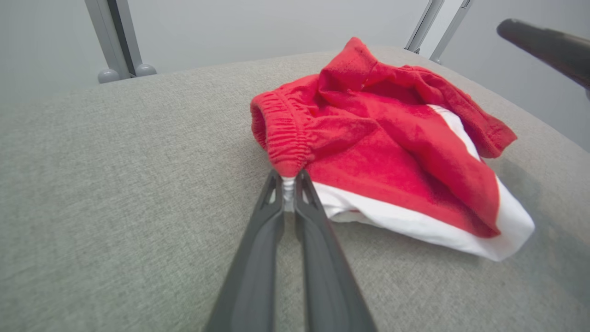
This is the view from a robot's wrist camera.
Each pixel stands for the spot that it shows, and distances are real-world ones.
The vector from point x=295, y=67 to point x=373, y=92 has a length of 169mm.
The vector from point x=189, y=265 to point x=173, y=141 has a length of 93mm.
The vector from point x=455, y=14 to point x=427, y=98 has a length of 887mm.
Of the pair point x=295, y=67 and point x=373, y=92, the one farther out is point x=295, y=67.
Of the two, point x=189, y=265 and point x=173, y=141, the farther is point x=173, y=141.
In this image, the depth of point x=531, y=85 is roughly 638mm.
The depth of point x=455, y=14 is 770mm.
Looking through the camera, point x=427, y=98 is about 177mm away.
